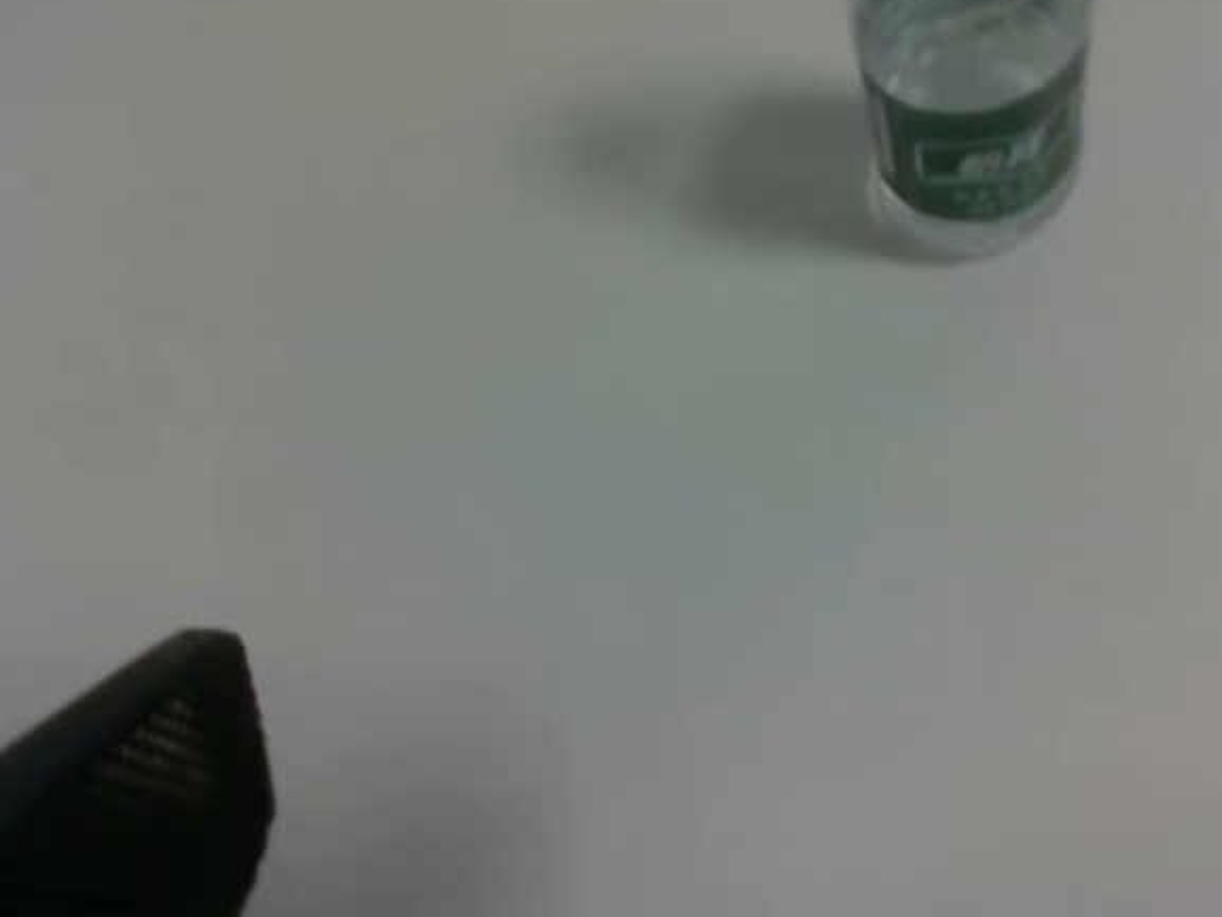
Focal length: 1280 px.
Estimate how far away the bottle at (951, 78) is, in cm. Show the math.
True span ~ 5.4 cm
Endpoints: (860, 78), (1083, 78)
Span in the image = 1083 - 860 = 223 px
Distance = focal length * true span / span in the image = 1280 * 5.4 / 223 = 31.0 cm
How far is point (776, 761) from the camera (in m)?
0.322
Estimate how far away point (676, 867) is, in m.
0.317
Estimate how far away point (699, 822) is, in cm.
32.0
